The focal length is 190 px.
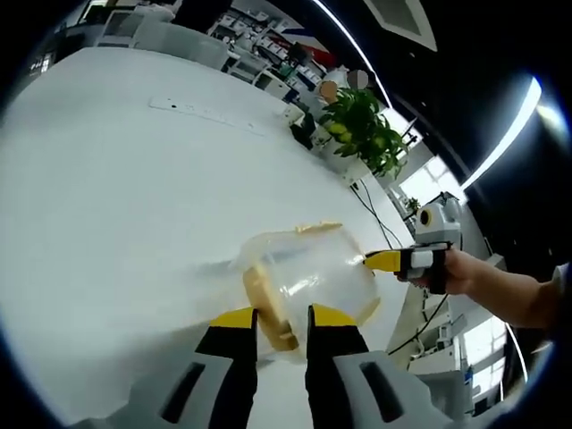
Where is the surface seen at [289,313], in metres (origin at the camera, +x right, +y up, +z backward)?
(0.004, -0.058, -0.110)

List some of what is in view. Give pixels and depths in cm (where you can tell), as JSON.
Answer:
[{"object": "yellow latch", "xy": [268, 304], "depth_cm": 10.9}, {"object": "white worktop", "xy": [134, 197], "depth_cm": 15.1}, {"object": "potted plant", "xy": [362, 130], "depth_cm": 53.8}, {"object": "clear container", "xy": [308, 281]}]

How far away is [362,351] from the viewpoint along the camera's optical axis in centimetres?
5.7

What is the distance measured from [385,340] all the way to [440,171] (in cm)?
609.6

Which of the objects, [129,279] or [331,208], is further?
[331,208]

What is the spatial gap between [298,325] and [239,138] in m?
0.361

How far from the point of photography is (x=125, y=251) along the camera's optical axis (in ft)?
0.395

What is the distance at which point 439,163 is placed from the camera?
13.147 ft

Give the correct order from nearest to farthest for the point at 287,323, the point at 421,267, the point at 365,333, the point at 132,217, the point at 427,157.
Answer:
1. the point at 287,323
2. the point at 132,217
3. the point at 421,267
4. the point at 365,333
5. the point at 427,157

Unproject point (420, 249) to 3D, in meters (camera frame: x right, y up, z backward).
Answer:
(0.181, -0.037, -0.198)

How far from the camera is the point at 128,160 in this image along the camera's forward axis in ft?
0.531

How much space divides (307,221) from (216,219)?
17.9 cm

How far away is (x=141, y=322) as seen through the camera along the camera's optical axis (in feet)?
0.326

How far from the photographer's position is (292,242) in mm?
152

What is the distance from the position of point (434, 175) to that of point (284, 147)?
19.556 ft

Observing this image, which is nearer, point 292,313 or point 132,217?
point 292,313

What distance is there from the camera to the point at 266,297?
11.0 cm

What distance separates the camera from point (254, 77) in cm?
230.2
